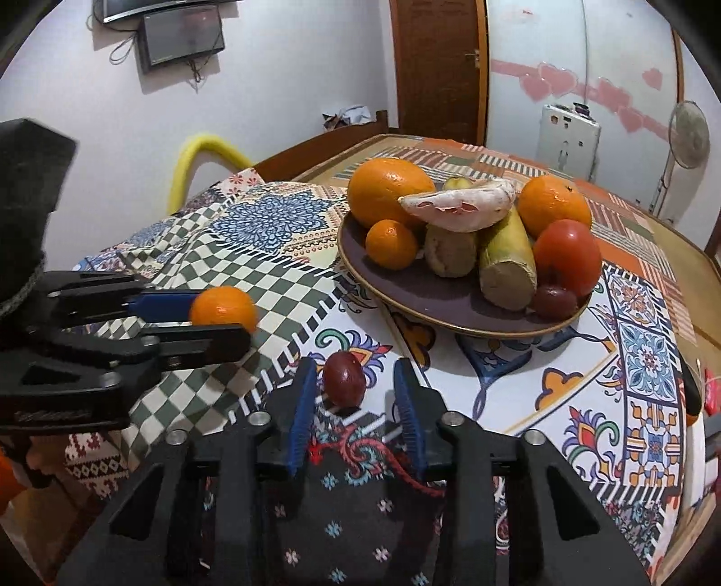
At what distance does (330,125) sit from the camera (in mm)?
1658

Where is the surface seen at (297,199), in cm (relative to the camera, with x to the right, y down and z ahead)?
(-6.4, -11.8, 31.1)

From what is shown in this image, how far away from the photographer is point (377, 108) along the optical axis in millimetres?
2190

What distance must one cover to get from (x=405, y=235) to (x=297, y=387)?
4.33 inches

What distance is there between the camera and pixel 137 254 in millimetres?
293

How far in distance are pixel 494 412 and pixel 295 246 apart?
0.197m

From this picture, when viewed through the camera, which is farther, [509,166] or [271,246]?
[509,166]

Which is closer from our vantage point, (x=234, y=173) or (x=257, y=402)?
(x=257, y=402)

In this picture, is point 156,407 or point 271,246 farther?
point 271,246

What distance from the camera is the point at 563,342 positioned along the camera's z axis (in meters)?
0.138

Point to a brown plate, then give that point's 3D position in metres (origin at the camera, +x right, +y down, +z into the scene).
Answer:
(451,325), at (0.047, 0.012, 0.125)

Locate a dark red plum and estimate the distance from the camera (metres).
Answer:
[344,377], 0.123 metres

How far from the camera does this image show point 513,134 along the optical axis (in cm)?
145.3

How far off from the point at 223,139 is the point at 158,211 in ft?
1.583

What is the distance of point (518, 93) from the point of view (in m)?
1.232

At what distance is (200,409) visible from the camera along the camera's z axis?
5.09 inches

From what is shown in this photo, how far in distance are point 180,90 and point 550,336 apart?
144.6cm

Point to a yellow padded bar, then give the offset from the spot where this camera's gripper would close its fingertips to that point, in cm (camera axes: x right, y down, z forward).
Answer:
[199, 142], offset (-69.9, -75.3, 85.7)

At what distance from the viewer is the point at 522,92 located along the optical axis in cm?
120.6

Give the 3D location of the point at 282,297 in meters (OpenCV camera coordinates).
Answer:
(-0.048, -0.001, 0.189)
